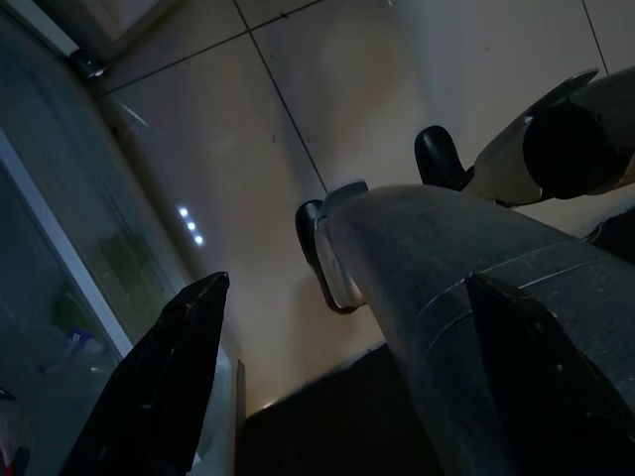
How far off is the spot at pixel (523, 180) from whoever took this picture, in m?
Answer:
~0.385 m
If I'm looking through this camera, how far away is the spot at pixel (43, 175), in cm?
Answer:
~32.9 cm
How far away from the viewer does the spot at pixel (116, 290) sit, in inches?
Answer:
~14.2 in
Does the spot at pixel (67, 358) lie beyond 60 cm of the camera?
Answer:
No
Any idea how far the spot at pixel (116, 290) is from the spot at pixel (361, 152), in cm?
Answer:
~43.1 cm
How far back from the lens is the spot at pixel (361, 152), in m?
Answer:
~0.650 m
